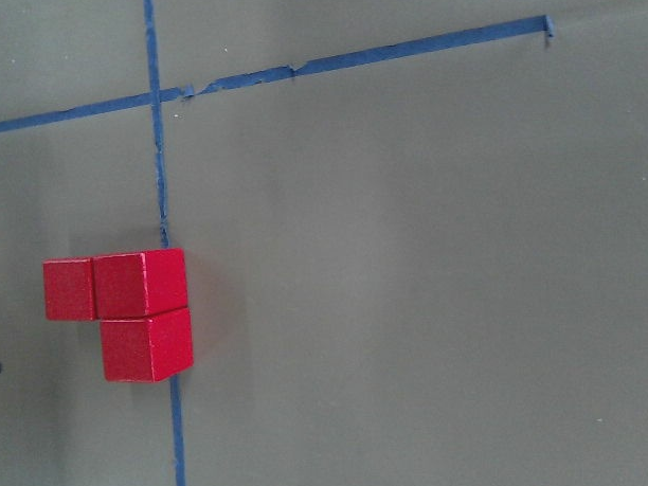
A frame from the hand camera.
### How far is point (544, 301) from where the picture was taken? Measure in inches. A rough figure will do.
13 in

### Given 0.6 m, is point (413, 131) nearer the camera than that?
yep

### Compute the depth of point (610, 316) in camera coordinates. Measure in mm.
311 mm

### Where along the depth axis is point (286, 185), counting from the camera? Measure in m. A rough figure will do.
0.38 m

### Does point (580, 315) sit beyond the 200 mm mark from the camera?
yep

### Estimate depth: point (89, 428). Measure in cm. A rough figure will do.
46 cm

